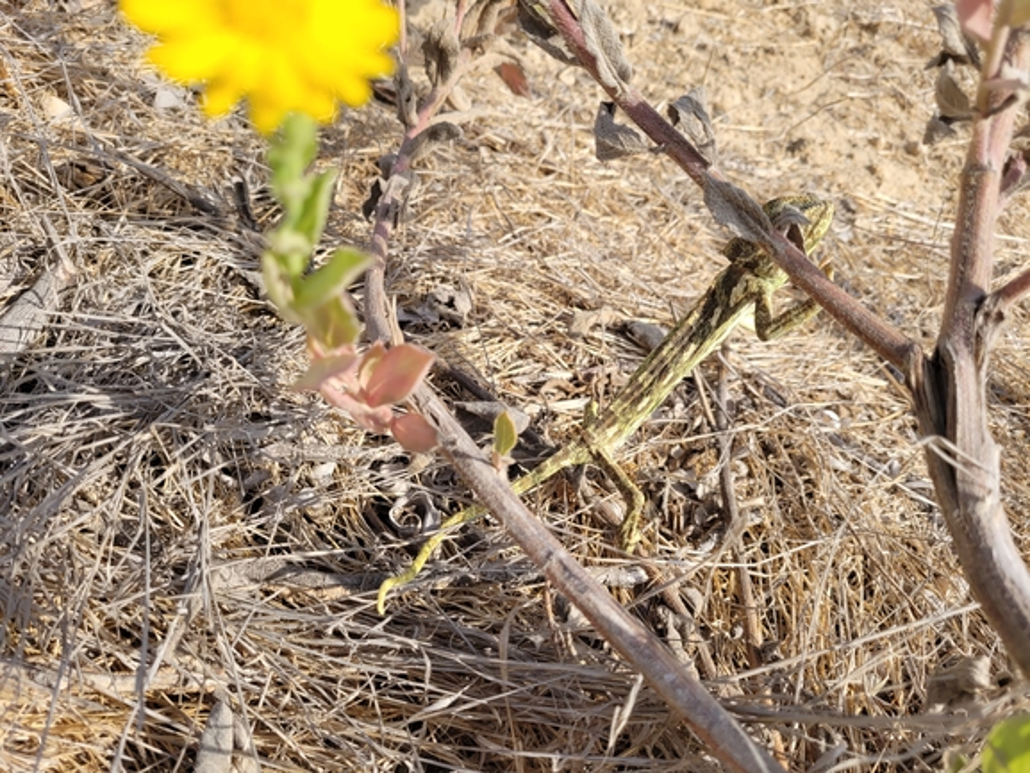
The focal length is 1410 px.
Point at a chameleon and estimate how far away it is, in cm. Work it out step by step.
Pixel: (672, 366)
Endpoints: (379, 606), (832, 209)
Size in the image = sqrt((832 - 379)**2 + (606 - 209)**2) = 602 px
Actual size ~ 24.0 cm
Depth = focal length * actual size / size in the image = 1410 * 24.0 / 602 = 56.2 cm
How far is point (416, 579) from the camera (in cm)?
53.1
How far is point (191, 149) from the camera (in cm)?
65.4
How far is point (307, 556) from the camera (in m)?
0.530
